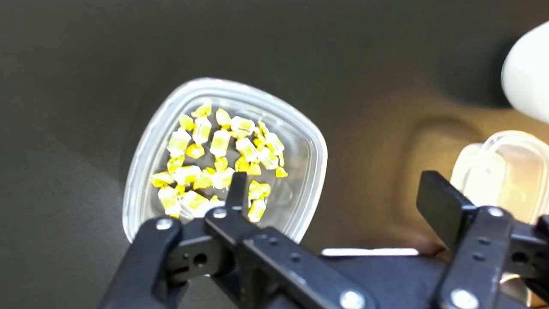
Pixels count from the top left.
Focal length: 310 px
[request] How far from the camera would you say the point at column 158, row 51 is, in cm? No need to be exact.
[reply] 30 centimeters
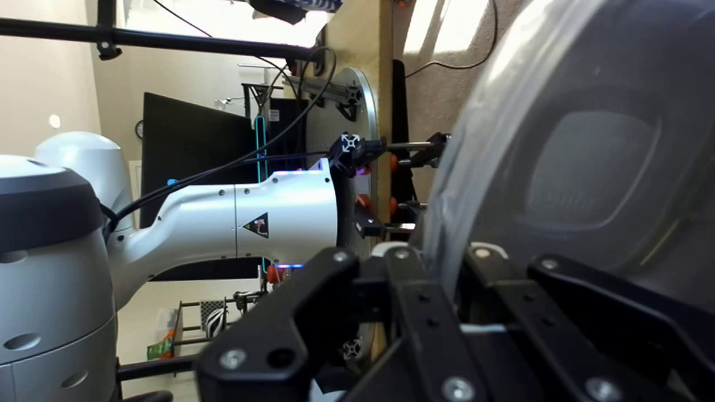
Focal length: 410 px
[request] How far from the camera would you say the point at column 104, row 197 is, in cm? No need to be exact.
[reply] 53 centimeters
